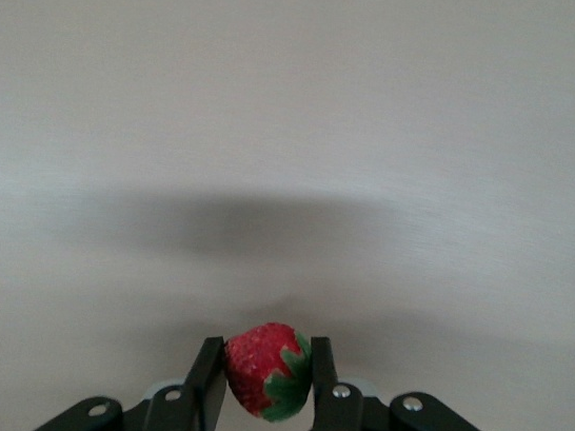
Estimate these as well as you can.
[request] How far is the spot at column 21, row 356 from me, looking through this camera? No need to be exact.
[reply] 233 millimetres
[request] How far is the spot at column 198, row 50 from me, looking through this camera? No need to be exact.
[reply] 225 millimetres
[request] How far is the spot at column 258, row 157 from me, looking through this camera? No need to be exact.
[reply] 221 millimetres
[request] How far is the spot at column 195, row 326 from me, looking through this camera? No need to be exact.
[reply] 221 millimetres
